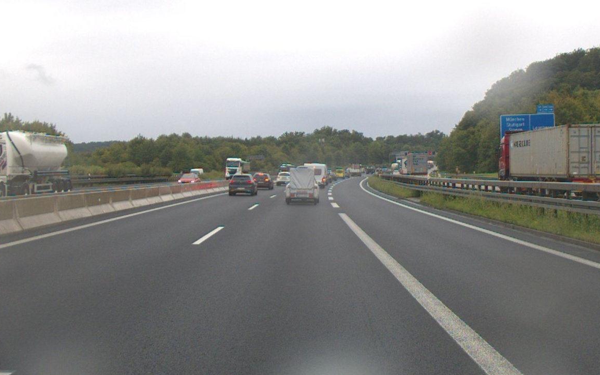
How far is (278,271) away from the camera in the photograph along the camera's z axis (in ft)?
43.8

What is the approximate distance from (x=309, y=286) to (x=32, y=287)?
3798 millimetres

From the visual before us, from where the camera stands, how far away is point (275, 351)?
23.9ft

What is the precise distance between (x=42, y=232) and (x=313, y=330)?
15.2 meters

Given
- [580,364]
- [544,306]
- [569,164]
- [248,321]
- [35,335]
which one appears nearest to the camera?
[580,364]

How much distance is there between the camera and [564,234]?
69.0 ft

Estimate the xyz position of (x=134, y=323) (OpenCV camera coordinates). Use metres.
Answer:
(-1.71, 1.33, 8.72)

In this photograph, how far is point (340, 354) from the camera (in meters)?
7.16

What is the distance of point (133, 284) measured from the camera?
1188 cm

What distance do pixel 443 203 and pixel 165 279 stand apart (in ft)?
93.5

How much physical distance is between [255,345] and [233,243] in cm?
1126

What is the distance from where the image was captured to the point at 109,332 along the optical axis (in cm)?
812

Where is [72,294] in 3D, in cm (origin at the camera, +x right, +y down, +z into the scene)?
(-290, 130, 1077)

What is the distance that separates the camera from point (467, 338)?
7947 mm

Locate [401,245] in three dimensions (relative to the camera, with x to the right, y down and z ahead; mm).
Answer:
(2251, 1228, 18474)

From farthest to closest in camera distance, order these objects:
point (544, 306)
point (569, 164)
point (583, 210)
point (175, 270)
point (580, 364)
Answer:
point (569, 164), point (583, 210), point (175, 270), point (544, 306), point (580, 364)

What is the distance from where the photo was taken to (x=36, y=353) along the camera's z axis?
723 cm

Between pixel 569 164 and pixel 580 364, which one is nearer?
pixel 580 364

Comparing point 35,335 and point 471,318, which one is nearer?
point 35,335

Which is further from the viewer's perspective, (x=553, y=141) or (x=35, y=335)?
(x=553, y=141)

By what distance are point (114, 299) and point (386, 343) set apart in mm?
4032

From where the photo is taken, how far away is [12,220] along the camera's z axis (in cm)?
2117

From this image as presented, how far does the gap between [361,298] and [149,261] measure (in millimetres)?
5693
